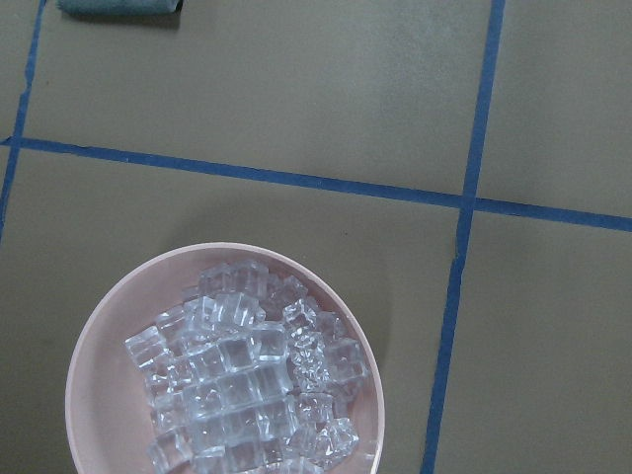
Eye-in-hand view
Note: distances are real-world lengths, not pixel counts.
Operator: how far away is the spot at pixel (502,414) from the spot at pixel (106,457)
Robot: 0.285 meters.
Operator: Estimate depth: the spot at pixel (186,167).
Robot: 0.394 meters.
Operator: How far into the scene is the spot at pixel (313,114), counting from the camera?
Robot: 0.380 meters.
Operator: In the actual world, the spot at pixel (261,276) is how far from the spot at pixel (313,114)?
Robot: 0.147 meters.
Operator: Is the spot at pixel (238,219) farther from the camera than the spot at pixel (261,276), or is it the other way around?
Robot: The spot at pixel (238,219).
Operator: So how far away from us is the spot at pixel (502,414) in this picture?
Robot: 0.344 meters.
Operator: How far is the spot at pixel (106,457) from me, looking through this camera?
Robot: 0.308 meters.
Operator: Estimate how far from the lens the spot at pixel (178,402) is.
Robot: 0.332 meters.
